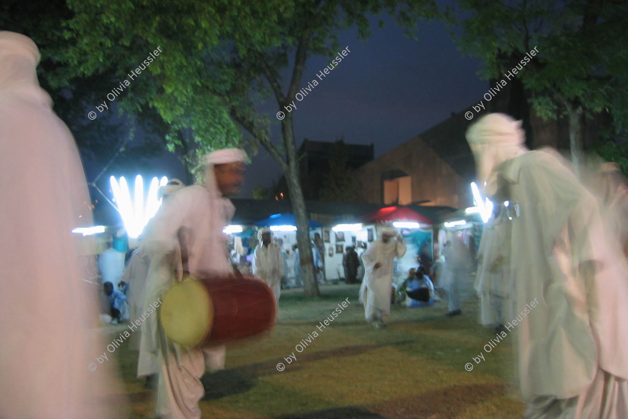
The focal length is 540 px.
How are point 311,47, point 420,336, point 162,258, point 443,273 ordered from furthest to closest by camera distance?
point 311,47
point 443,273
point 420,336
point 162,258

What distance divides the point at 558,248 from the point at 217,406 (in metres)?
3.67

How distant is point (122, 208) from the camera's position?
17406mm

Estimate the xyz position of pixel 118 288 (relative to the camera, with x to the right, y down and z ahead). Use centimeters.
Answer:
(-516, 209, 1435)

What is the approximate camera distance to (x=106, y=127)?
2355cm

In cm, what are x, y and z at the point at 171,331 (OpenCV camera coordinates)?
(-81, 69, 308)

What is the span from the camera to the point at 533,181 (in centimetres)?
278

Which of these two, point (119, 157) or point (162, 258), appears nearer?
point (162, 258)

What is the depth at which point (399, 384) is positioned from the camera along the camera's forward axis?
18.9 feet

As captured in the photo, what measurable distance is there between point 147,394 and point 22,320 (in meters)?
4.45

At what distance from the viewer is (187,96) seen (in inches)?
556

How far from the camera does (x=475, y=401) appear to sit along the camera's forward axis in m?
5.03

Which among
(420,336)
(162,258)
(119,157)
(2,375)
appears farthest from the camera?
(119,157)

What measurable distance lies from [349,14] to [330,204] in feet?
32.6

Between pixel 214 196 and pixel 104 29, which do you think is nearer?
pixel 214 196

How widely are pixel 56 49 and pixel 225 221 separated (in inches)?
551

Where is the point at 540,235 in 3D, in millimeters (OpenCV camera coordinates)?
(1156, 133, 2781)

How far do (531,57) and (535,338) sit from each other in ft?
43.8

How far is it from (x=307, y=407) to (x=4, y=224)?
3.87 metres

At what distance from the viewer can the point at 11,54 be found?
1.96 metres

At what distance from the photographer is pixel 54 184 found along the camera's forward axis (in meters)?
1.81

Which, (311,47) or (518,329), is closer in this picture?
(518,329)

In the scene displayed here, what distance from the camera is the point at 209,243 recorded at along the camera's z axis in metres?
3.82
